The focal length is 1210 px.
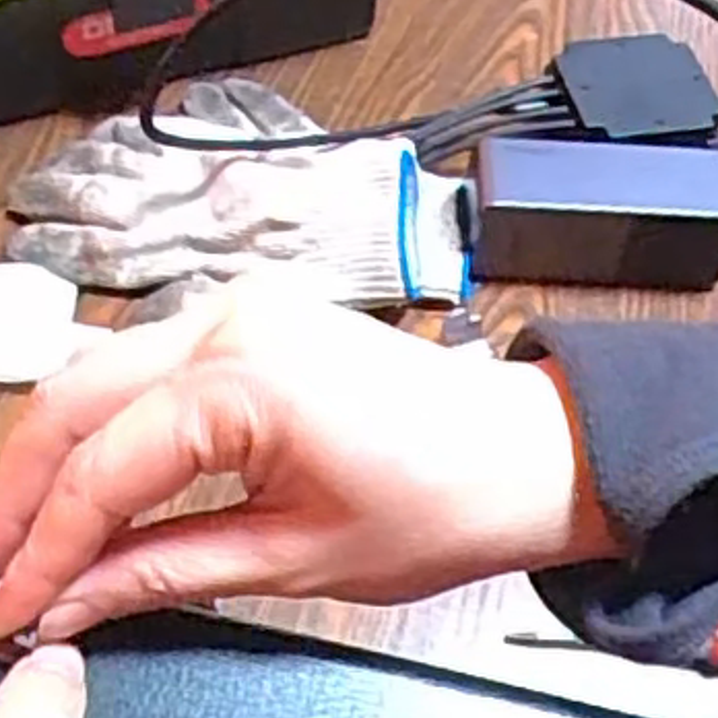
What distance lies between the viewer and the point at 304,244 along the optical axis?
1.854 ft

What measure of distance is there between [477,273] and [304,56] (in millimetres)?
176

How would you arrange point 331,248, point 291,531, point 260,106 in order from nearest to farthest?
point 291,531 → point 331,248 → point 260,106

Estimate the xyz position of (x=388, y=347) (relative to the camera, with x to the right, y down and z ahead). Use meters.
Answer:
(0.006, -0.002, 0.249)

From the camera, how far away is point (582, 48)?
0.63 m

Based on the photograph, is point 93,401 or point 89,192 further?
point 89,192

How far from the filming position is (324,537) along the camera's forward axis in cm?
23.4

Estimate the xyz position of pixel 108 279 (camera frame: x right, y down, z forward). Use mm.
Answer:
(-117, -37, 565)

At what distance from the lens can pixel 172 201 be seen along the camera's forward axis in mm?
574

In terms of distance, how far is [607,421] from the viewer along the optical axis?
0.24 m

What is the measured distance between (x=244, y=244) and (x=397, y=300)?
0.253ft

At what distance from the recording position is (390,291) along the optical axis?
0.56 metres

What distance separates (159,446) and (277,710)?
63 mm

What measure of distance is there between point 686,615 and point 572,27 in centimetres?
54.7

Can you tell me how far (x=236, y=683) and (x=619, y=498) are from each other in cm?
8.6

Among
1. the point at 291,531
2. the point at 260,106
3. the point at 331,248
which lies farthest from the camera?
the point at 260,106

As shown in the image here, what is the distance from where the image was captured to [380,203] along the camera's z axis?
1.850 feet

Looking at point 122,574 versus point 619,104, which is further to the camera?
point 619,104

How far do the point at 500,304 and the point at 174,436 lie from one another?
37.7cm

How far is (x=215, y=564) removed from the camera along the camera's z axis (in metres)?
0.24

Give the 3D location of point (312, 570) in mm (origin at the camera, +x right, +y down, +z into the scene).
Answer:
(-9, 41, 237)

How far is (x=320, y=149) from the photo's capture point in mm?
589

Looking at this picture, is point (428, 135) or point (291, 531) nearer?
point (291, 531)
